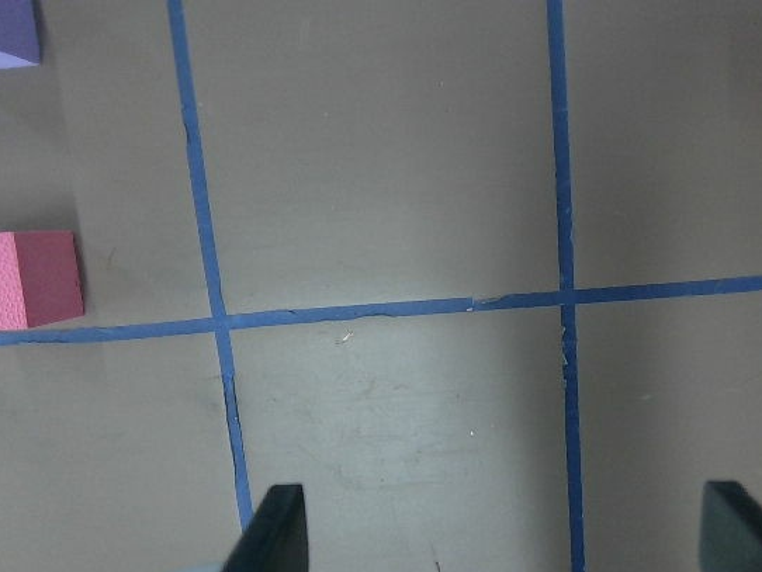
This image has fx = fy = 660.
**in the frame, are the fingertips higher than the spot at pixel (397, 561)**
Yes.

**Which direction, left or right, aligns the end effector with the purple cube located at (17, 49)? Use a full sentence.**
The purple cube located at (17, 49) is positioned to the gripper's left.

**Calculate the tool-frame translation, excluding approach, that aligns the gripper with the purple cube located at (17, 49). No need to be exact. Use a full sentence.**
The in-plane displacement from the gripper axis to the purple cube located at (17, 49) amounts to 29 cm left and 16 cm up.

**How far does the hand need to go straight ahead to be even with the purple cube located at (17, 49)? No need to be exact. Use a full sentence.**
Ignoring sideways offset, the purple cube located at (17, 49) is ahead of the fingertips along the approach axis by 28 cm.

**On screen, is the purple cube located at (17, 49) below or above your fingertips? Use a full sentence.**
The purple cube located at (17, 49) appears above the fingertips in the photo.

